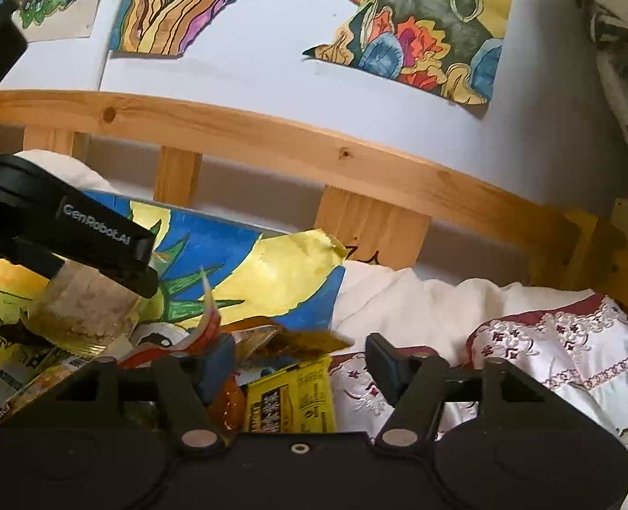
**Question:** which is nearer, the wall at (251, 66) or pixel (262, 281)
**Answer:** pixel (262, 281)

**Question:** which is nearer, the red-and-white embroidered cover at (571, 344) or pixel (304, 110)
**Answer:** the red-and-white embroidered cover at (571, 344)

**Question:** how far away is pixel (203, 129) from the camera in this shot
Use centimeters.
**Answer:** 33.6 centimeters

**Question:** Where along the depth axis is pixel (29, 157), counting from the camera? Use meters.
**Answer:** 0.323 meters

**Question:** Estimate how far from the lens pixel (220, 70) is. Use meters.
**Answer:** 0.377 meters

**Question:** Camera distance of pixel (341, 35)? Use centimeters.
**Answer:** 35.5 centimeters

